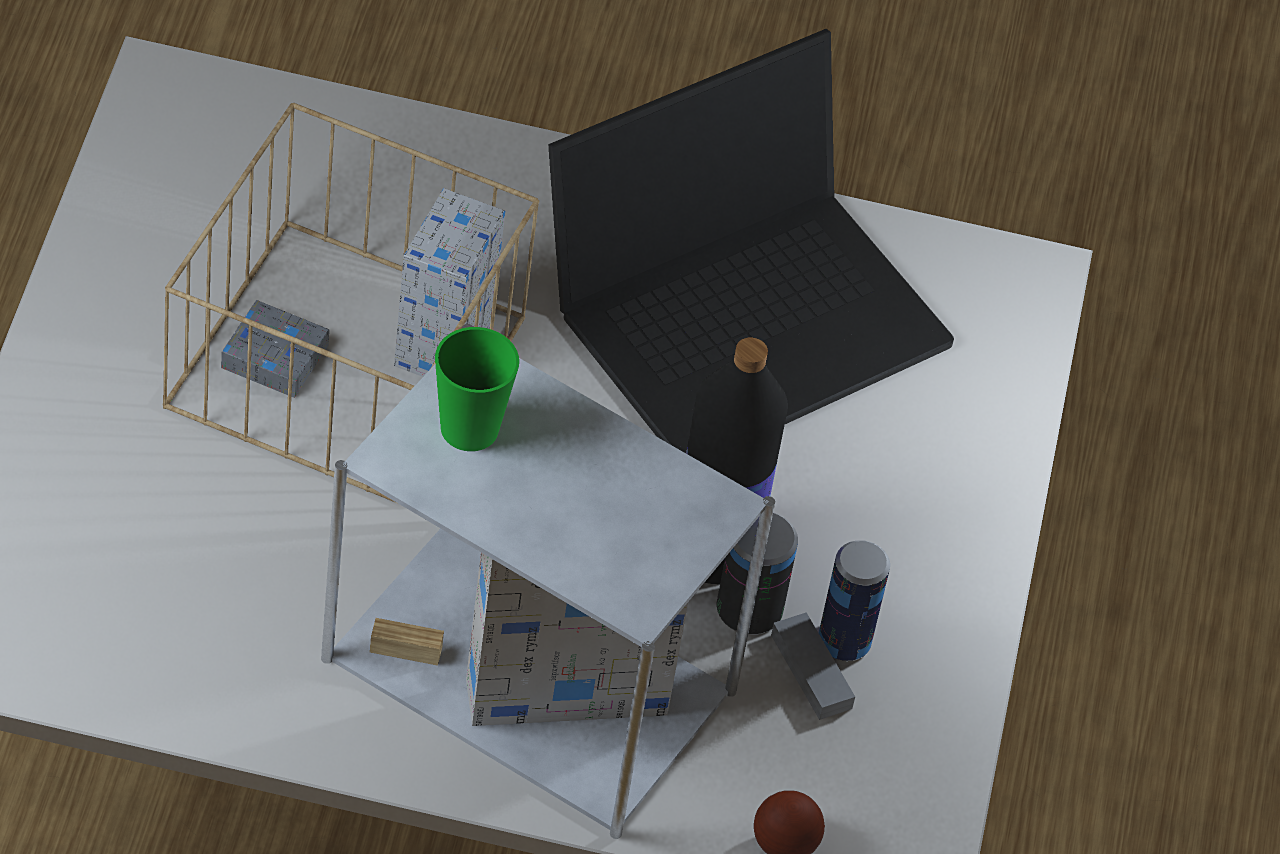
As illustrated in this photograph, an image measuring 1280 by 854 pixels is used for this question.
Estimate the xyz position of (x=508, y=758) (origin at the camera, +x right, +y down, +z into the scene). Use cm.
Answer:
(-12.5, 31.4, 407.0)

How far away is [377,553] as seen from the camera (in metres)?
4.21

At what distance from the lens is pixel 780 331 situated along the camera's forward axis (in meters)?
4.42

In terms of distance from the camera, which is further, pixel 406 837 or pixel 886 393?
pixel 406 837

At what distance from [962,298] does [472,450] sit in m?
0.78

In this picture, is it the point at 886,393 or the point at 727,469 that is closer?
the point at 727,469

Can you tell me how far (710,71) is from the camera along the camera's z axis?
5906 millimetres

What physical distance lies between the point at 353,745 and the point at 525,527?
33.7cm

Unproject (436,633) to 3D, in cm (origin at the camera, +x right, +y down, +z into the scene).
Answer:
(-19.5, 19.8, 411.8)

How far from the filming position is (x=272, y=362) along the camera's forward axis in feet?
14.15

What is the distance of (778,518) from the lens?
413.5cm

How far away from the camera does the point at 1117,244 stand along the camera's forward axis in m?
5.78

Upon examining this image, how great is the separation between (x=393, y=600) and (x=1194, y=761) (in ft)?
4.75

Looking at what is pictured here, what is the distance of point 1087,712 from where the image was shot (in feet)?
17.37

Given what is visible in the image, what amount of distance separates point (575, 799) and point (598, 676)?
118mm

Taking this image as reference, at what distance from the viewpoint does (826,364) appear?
4405 millimetres

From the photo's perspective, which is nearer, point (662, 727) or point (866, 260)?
point (662, 727)
